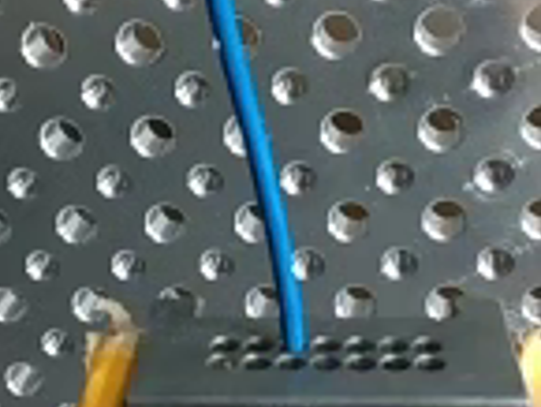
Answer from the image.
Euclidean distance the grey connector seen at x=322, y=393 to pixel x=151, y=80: 127 mm.
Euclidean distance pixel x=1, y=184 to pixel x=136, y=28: 47 mm.
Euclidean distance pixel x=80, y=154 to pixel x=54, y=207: 14 mm.
